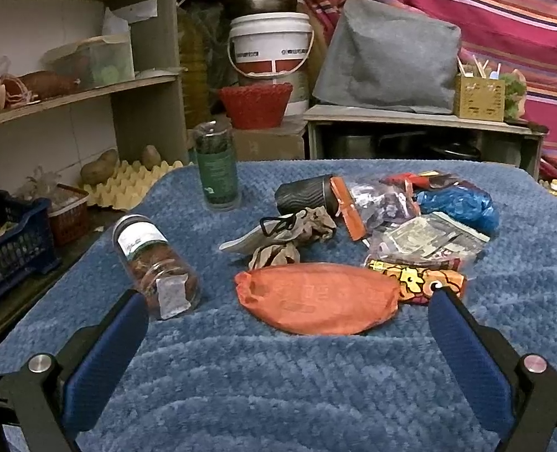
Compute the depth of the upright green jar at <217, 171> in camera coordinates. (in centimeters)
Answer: 47.1 cm.
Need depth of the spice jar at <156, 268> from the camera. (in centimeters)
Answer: 29.7 cm.
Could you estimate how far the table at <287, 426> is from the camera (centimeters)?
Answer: 19.2 cm.
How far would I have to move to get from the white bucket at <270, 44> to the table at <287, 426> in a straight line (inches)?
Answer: 43.5 in.
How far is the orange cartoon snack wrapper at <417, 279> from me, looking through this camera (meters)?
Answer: 0.287 m.
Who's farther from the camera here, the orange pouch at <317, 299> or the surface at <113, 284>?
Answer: The surface at <113, 284>.
